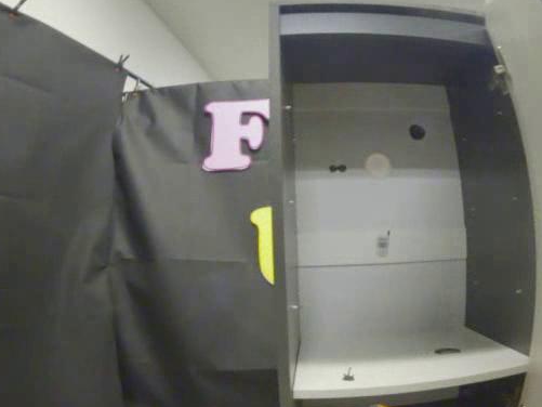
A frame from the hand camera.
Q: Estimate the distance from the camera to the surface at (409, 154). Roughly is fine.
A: The range from the camera to the surface at (409, 154) is 29 inches.
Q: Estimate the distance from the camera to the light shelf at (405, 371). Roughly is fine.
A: The range from the camera to the light shelf at (405, 371) is 18 inches.
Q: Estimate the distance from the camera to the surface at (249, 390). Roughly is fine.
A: The range from the camera to the surface at (249, 390) is 40 inches.
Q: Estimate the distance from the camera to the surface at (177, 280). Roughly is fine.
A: The range from the camera to the surface at (177, 280) is 45 inches.
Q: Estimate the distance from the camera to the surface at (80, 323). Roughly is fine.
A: The range from the camera to the surface at (80, 323) is 41 inches.
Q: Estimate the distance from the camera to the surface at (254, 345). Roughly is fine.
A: The range from the camera to the surface at (254, 345) is 41 inches.
